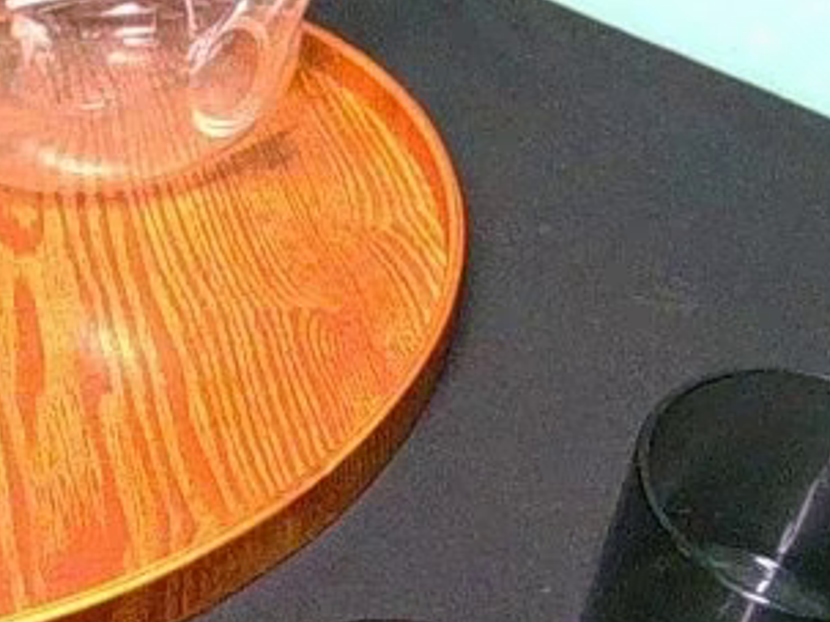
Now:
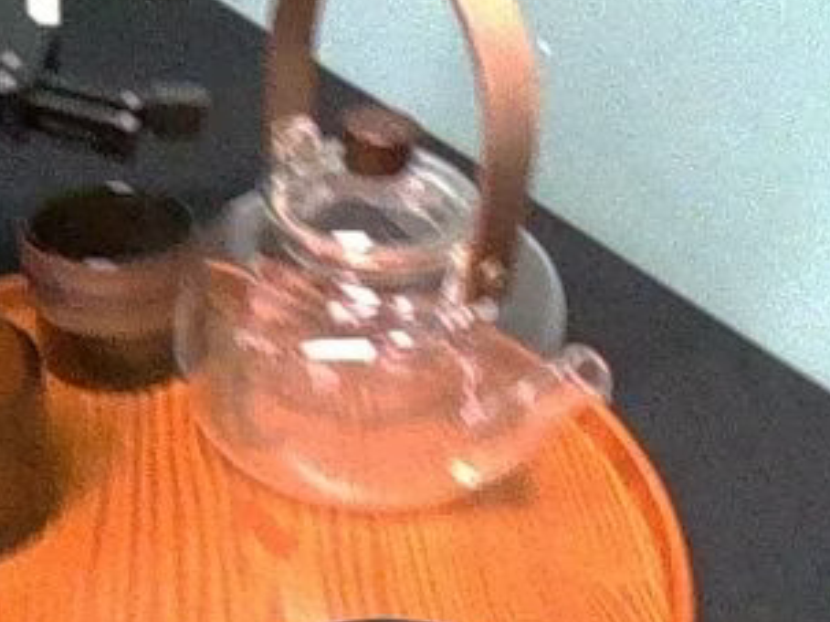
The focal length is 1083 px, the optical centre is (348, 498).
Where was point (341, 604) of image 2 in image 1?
[95, 288]
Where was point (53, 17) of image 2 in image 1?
out of view
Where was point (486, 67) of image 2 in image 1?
out of view
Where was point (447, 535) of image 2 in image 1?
[206, 204]
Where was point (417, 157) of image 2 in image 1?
out of view
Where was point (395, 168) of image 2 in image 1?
out of view
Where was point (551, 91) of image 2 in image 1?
out of view
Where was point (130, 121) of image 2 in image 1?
out of view
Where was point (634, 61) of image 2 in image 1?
out of view
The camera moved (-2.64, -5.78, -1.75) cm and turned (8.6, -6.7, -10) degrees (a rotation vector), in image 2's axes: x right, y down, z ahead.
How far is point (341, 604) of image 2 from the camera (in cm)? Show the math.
Same point in image 1: (95, 288)
Lens distortion: small
Without the rotation = (95, 288) rotated by (-8.6, 6.7, 10) degrees = (253, 427)
Parallax in y = 427 - 604 = -177 px
Pixels from centre = 427 - 498 = -71 px
Depth = (focal length * move down - pixels from centre * move ahead) / parallax = (1083 * (-5.78) - (-71) * (-1.75)) / (-177) = (-6259.74 - 124.25) / (-177) = -6383.99 / (-177) = 36.1 cm
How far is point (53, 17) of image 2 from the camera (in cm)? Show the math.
Same point in image 1: out of view, so can't triangulate
Estimated depth: about 38.5 cm
